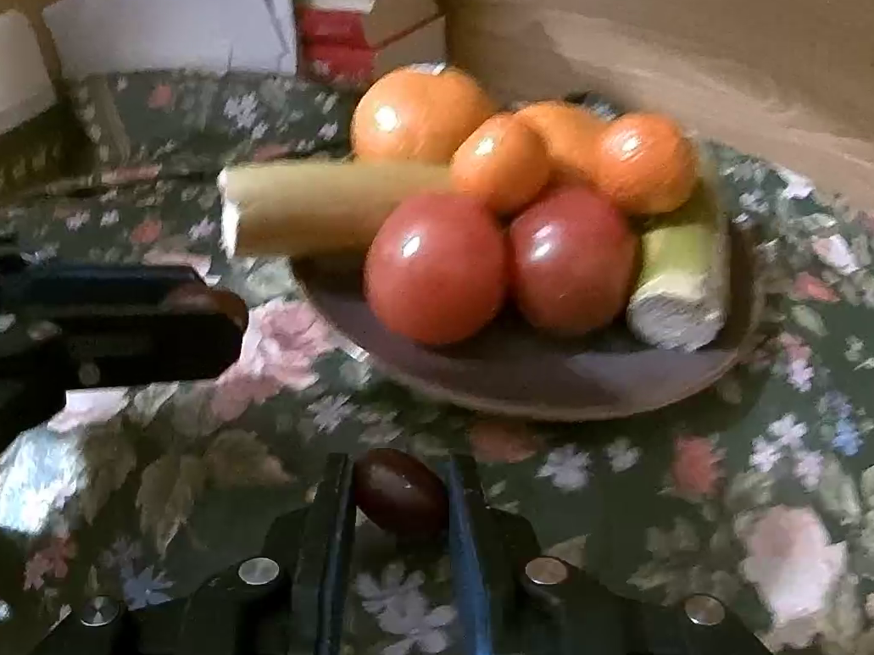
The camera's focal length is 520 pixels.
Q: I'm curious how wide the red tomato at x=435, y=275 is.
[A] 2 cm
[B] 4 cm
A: [B]
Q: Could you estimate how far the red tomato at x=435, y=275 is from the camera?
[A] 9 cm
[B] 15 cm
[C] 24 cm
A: [B]
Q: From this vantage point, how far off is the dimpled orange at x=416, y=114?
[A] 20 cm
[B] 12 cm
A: [A]
